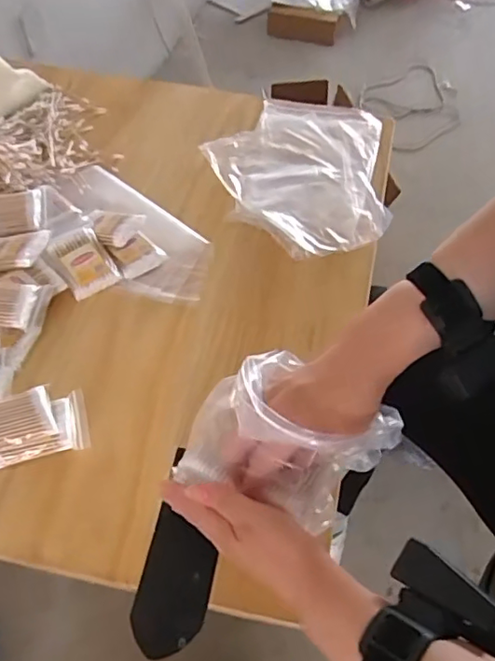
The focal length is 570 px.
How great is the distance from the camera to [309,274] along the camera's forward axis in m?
0.699

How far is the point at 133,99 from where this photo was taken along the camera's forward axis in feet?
3.148

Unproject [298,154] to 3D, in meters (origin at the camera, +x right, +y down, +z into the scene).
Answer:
(0.077, -0.258, 0.861)

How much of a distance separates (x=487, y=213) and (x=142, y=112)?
26.63 inches

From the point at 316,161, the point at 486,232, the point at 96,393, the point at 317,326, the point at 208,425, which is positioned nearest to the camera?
the point at 486,232

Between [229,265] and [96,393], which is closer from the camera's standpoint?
[96,393]

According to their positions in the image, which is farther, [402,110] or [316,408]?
[402,110]

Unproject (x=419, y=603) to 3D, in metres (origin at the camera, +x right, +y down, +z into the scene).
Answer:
(0.108, 0.172, 0.344)

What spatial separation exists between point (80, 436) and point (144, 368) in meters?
0.105

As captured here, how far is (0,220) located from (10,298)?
152 mm

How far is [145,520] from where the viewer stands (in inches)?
20.02

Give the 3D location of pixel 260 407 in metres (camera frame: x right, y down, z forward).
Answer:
(0.010, 0.056, 0.414)

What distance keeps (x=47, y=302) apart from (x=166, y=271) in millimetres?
149

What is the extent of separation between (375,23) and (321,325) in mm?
1932

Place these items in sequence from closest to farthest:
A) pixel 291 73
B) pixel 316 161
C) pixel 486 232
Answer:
pixel 486 232
pixel 316 161
pixel 291 73

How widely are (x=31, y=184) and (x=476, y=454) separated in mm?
657

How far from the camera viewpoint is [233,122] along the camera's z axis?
940 mm

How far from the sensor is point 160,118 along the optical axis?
939 mm

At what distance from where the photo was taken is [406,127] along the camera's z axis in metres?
1.795

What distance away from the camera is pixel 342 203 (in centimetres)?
77.5

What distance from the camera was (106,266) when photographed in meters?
0.686

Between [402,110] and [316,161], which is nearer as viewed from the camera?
[316,161]

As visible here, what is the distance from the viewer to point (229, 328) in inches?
26.08
